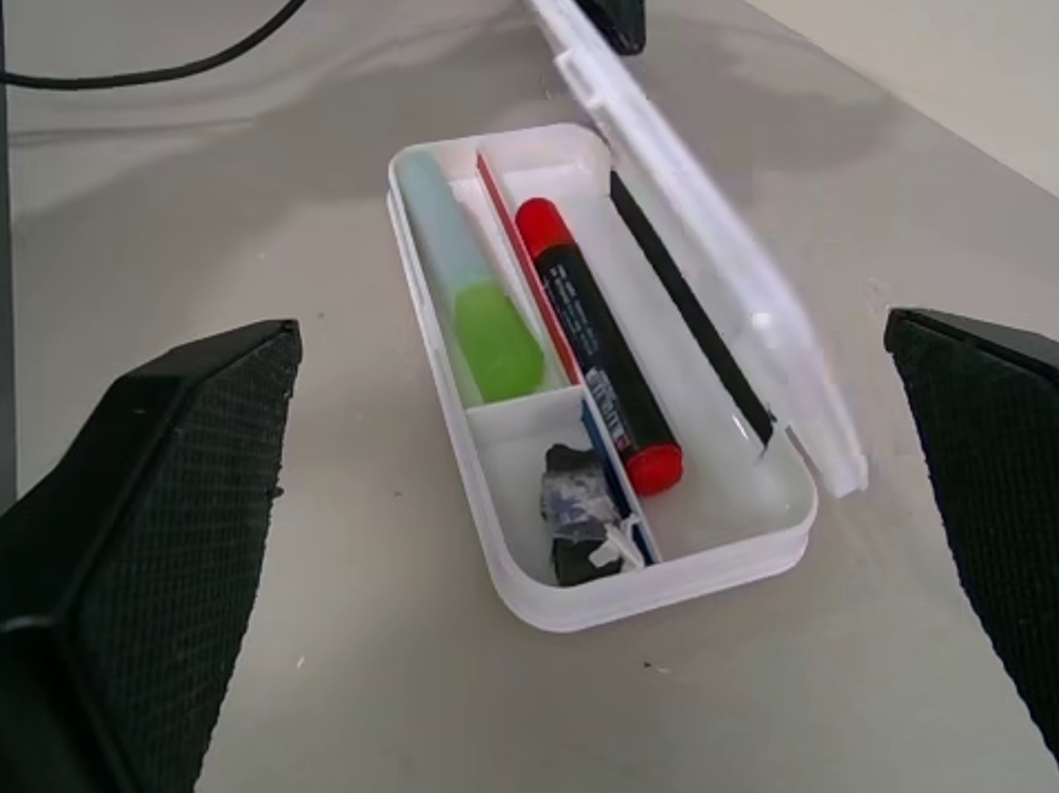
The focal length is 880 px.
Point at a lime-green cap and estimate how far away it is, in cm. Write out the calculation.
Position in the image: (462, 303)
Opposite edges: (462, 354), (527, 327)
Span in the image = √((527 − 462)² + (354 − 327)²) = 70 px
Physical span ≈ 2.2 cm
Depth = focal length × physical span / span in the image = 880 × 2.2 / 70 = 27.7 cm
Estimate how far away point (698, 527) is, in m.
0.244
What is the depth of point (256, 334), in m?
0.095
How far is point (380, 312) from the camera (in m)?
0.306
